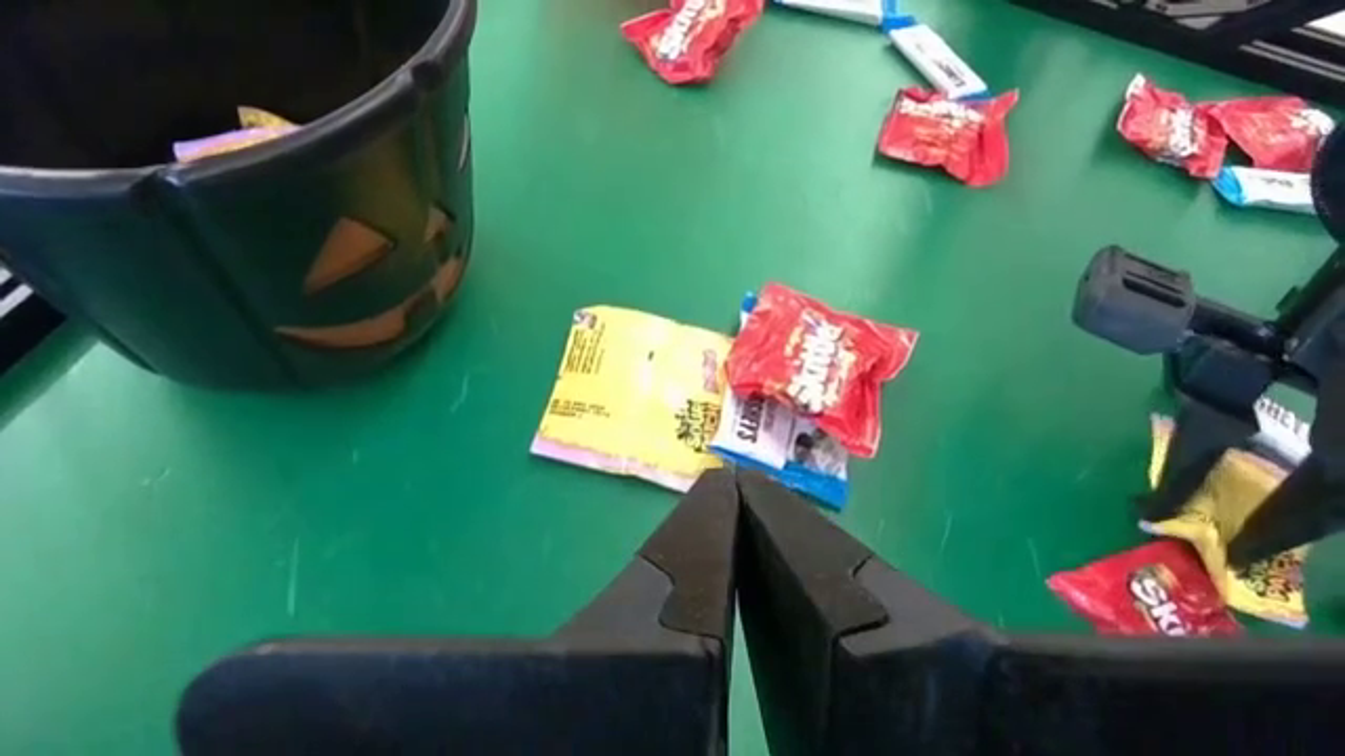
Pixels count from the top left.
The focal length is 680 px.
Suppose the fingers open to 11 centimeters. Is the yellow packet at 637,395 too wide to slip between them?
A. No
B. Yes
A
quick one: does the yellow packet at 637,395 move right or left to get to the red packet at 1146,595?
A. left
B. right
B
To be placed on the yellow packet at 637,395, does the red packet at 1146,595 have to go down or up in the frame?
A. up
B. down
A
